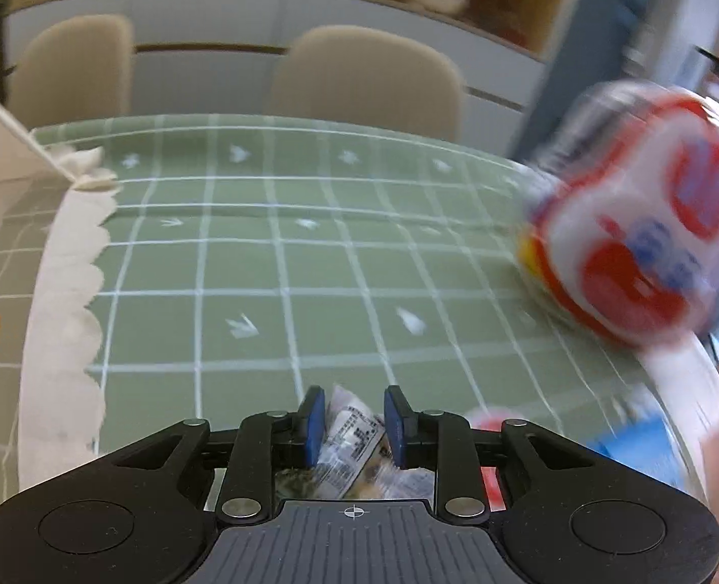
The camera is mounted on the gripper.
From where this photo was taken, how far away is point <585, 193>?

0.213 m.

Find the distance between point <668, 382> and the camera.

0.259 m.

Between point <668, 382> and point <426, 392>, how far is it?

0.264 m.

Can you tell how far point <646, 309> is from the camera?

0.228 m.

Check which of point <593, 297> and point <196, 372> is farther from the camera.

Point <593, 297>.

Given 0.1 m, is point <403, 339> nearer the camera than that? Reply YES or NO.

NO.

Distance of point <426, 392> from camera < 0.09 m? Reply YES or NO.

NO.

If you stretched a string from point <593, 297> straight to point <403, 339>, how long would it be?

0.148 m.

